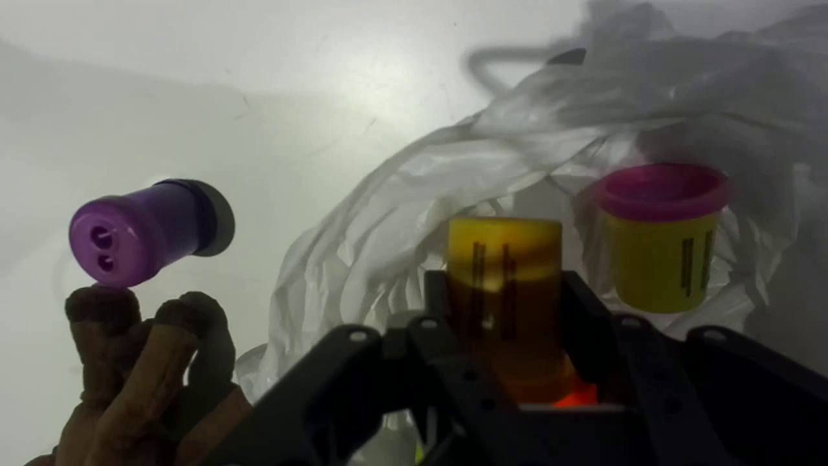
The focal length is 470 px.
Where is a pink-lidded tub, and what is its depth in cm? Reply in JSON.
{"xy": [665, 255], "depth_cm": 19.4}
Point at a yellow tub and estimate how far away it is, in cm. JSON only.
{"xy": [503, 249], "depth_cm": 15.6}
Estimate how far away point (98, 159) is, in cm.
28.0
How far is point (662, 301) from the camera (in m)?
0.206
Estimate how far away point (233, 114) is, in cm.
25.6
